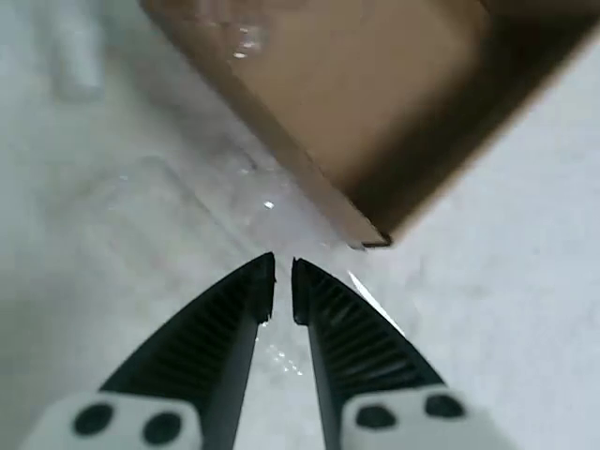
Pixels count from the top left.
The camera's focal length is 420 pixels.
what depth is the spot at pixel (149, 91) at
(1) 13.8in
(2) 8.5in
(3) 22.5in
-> (2) 8.5in
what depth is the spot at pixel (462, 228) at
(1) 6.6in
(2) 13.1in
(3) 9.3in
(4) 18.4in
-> (3) 9.3in
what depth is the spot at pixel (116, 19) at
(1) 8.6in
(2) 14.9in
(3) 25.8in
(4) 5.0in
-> (1) 8.6in
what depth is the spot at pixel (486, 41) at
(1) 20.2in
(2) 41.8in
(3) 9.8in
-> (3) 9.8in
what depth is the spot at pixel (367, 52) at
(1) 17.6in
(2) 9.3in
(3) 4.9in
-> (2) 9.3in
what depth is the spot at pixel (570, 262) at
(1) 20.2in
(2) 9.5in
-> (2) 9.5in
